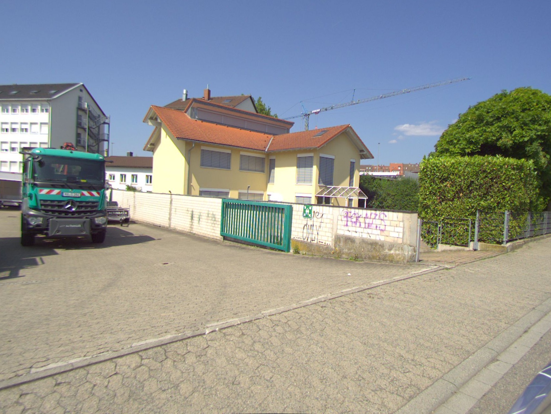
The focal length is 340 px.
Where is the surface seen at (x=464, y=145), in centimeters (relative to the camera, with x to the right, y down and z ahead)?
(696, -218, 1260)

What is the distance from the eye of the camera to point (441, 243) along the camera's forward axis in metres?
12.4

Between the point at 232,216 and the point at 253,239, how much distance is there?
5.92 feet

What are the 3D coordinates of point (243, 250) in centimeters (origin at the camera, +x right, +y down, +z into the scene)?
(-108, 142, 1154)

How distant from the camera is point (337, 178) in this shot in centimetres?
2904

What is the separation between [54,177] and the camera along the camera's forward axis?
12398 mm

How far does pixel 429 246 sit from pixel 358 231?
425cm

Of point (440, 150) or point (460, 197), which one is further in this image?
point (440, 150)

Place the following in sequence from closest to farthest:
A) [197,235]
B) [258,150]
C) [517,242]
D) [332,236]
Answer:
[332,236] < [517,242] < [197,235] < [258,150]

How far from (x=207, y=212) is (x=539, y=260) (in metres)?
12.0

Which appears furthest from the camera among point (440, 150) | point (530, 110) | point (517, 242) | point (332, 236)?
point (440, 150)

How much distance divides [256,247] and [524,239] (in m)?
8.96

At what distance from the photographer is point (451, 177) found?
37.3ft

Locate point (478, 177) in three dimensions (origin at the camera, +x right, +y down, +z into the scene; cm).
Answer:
(636, -89, 1069)

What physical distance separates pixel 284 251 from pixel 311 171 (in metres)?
17.2

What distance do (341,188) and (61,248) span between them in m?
22.5

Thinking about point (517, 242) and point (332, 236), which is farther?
point (517, 242)

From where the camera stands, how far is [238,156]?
97.2 ft

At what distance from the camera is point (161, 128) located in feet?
98.2

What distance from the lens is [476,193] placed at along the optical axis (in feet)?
35.4

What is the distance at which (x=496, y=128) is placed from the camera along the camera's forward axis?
12.0 metres

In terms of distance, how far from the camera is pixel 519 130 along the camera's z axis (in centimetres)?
1129

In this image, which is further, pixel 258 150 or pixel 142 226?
pixel 258 150
